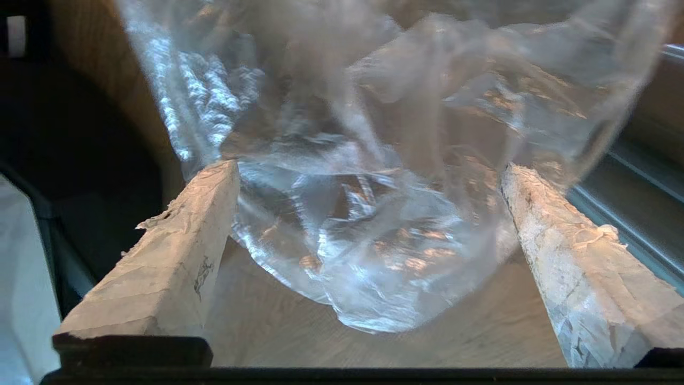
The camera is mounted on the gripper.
point (637, 123) distance to camera: 12.8 in
point (666, 258) distance to camera: 10.2 in
point (627, 139) distance to camera: 12.8 in
